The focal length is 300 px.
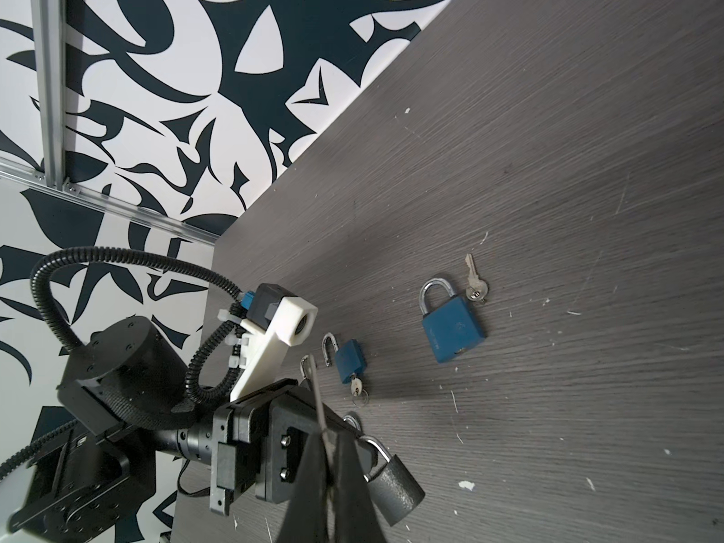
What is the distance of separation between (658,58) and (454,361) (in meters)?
0.248

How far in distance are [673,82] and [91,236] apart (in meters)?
1.044

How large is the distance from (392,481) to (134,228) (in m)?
0.935

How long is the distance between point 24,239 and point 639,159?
41.45 inches

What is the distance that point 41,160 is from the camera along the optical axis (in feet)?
2.048

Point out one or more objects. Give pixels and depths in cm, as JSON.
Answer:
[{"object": "small blue padlock", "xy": [351, 359], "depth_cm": 35.0}, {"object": "loose key", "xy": [474, 282], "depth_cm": 28.3}, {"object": "large blue padlock", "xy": [453, 331], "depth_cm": 27.1}]

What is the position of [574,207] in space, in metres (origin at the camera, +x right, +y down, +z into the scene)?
(0.156, -0.045, 0.246)

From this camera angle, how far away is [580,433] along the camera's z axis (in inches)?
8.24

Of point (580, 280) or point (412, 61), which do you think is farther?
point (412, 61)

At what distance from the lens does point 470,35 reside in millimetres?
365

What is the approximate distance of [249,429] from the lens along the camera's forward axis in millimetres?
193

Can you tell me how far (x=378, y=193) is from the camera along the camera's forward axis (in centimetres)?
41.1

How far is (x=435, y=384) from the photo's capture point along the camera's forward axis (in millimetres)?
286

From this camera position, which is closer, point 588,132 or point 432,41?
point 588,132

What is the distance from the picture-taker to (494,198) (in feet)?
0.959

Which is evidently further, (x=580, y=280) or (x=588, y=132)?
(x=588, y=132)

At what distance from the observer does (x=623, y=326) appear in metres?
0.210

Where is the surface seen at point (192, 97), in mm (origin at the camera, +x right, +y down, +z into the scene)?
(-314, -300, 533)
